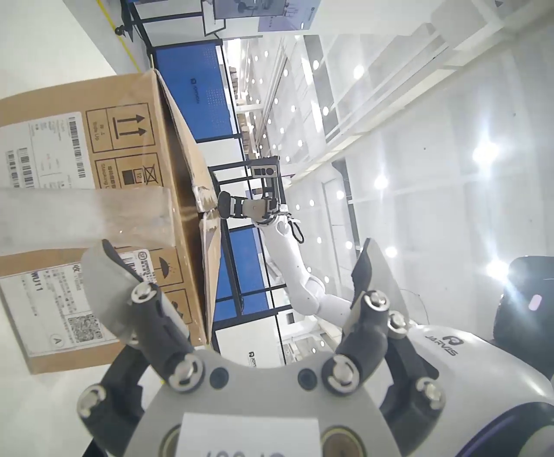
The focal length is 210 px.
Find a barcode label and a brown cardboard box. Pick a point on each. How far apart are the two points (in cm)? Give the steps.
Barcode label: pixel (74, 132), depth ≈ 14.7 cm
Brown cardboard box: pixel (116, 132), depth ≈ 15.3 cm
Offset across the image ≈ 3.1 cm
Depth offset = 15.3 - 14.7 = 0.6 cm
Total distance = sqrt(offset across the image^2 + depth offset^2) = sqrt(3.1^2 + 0.6^2) = 3.2 cm
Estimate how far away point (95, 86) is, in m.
0.146
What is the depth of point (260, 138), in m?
5.664
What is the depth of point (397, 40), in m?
3.517
